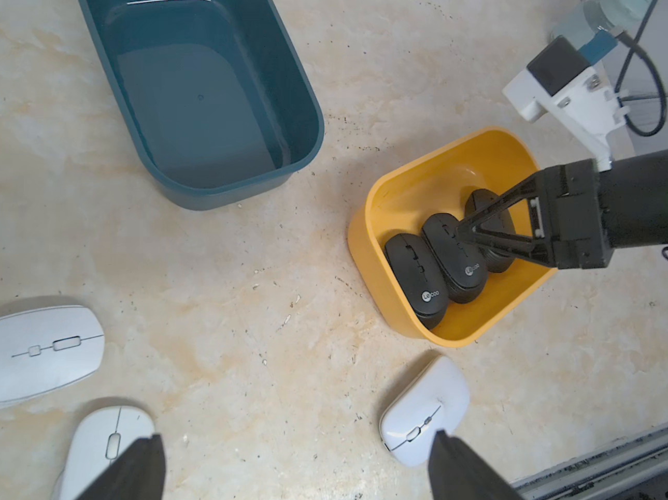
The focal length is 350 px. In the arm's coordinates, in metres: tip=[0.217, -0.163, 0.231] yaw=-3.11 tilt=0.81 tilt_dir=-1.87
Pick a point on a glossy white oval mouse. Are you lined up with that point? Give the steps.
Glossy white oval mouse: pixel (111, 427)
Where the gripper would land, going straight down: (201, 385)
Offset right in the image: about -0.065 m
Offset up in the image: about -0.024 m
Image right, in the arm's axes = (cos(yaw), sin(yaw)) = (cos(-3.11), sin(-3.11)) = (-1.000, -0.032)
Image up, in the arm's axes = (-sin(yaw), cos(yaw)) = (0.032, -1.000)
Move = offset right * image right + offset up * image up = -0.065 * (-1.000, -0.032) + (-0.024) * (0.032, -1.000) = (0.064, 0.026) m
Goal = tip + move = (0.217, -0.163) + (0.064, 0.026) = (0.281, -0.137) m
Length of the move = sqrt(0.064^2 + 0.026^2) = 0.069 m
Lined up (within 0.02 m)? 0.069 >= 0.02, so no
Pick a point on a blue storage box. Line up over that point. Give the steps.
Blue storage box: pixel (198, 54)
Where the gripper would land, going straight down: (201, 385)
Offset right in the image: about -0.023 m
Offset up in the image: about 0.307 m
Image right, in the arm's axes = (cos(yaw), sin(yaw)) = (cos(-3.11), sin(-3.11)) = (-1.000, -0.032)
Image up, in the arm's axes = (-sin(yaw), cos(yaw)) = (0.032, -1.000)
Move = offset right * image right + offset up * image up = -0.023 * (-1.000, -0.032) + 0.307 * (0.032, -1.000) = (0.033, -0.306) m
Goal = tip + move = (0.217, -0.163) + (0.033, -0.306) = (0.250, -0.469) m
Length of the move = sqrt(0.033^2 + (-0.306)^2) = 0.308 m
Lined up before the move (within 0.02 m)? 0.308 >= 0.02, so no
